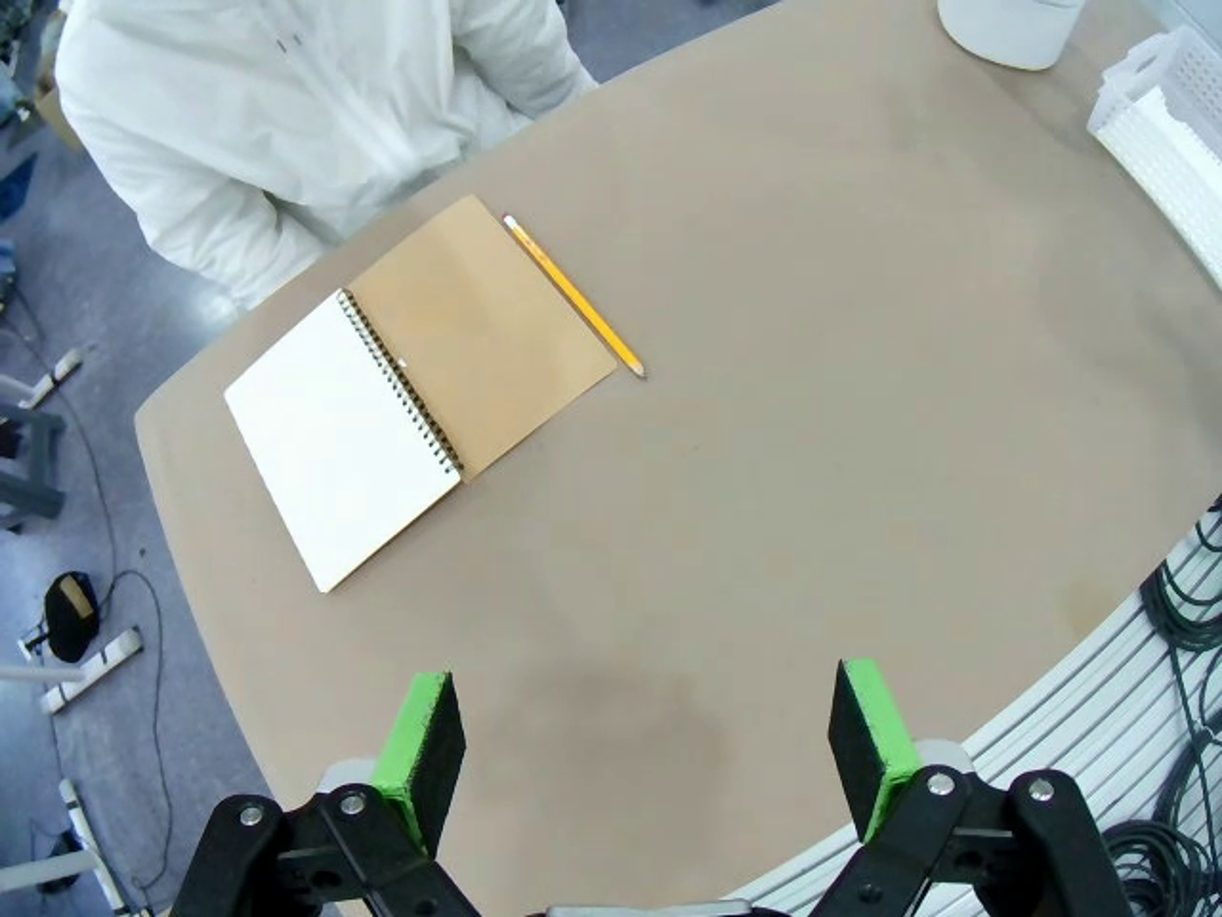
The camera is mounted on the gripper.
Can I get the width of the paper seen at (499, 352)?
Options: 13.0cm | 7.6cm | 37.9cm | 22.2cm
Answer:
13.0cm
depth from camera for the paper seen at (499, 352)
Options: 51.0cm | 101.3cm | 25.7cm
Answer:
51.0cm
